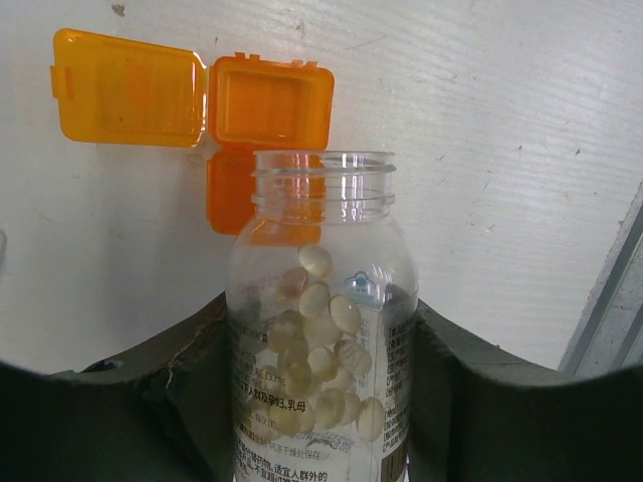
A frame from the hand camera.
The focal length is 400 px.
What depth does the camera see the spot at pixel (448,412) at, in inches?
3.0 inches.
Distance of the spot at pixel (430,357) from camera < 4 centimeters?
No.
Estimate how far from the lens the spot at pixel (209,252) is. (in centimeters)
16.1 centimeters.
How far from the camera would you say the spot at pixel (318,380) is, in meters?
0.090 meters.
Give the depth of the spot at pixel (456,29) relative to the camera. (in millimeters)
149 millimeters.
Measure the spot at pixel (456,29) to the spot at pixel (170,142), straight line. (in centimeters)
11.4 centimeters.
